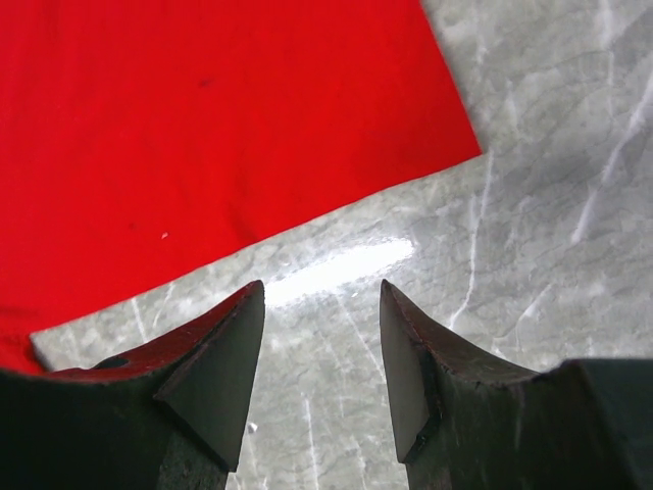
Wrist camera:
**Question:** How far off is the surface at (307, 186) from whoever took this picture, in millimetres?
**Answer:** ~214 mm

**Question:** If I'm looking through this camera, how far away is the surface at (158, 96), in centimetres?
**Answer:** ~22.2 cm

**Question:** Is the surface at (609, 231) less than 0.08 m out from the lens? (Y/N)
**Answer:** N

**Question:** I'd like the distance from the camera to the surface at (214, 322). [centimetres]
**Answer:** ~10.4 cm

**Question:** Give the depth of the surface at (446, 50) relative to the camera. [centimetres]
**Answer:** ~17.4 cm

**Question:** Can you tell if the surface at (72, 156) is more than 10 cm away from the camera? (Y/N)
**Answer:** Y

